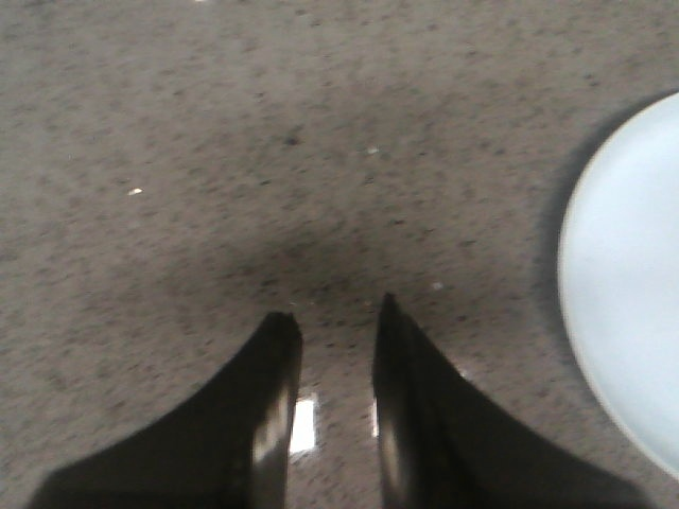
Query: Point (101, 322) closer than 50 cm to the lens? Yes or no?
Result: yes
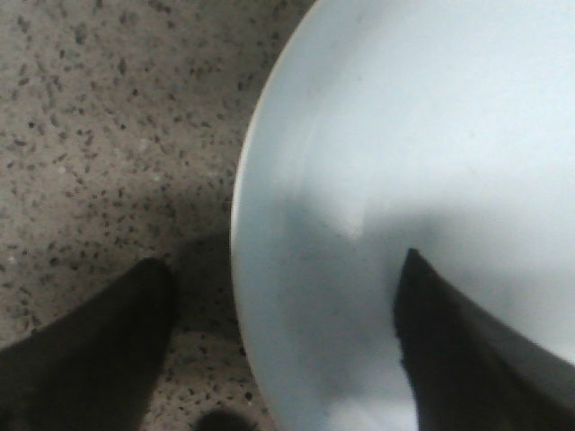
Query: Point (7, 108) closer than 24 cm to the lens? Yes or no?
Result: yes
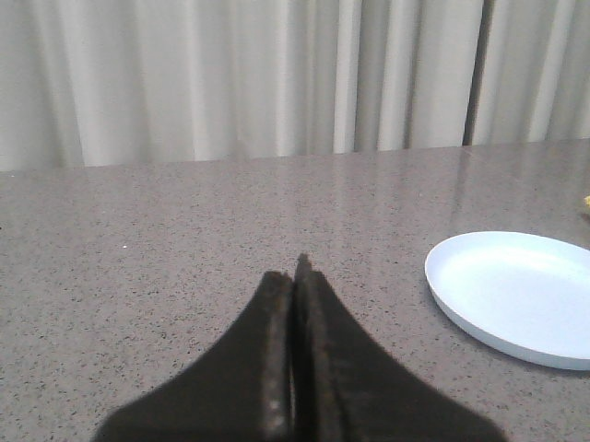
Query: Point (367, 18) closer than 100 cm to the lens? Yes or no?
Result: yes
